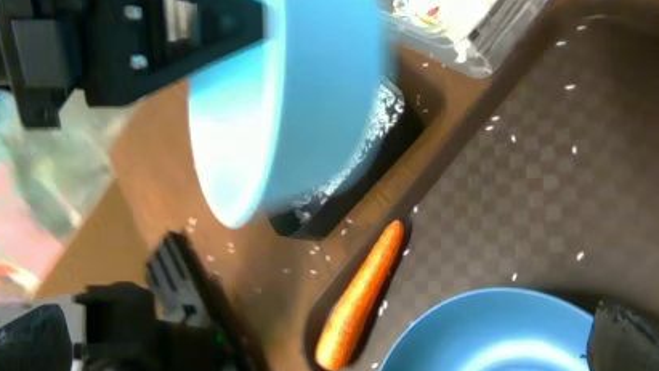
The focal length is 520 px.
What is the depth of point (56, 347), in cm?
8.6
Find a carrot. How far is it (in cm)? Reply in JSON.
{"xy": [350, 312], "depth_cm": 44.2}
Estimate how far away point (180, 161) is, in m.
0.770
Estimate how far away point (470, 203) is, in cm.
43.6
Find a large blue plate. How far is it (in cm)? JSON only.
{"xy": [501, 338], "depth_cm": 36.2}
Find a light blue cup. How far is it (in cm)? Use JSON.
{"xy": [279, 100], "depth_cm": 14.9}
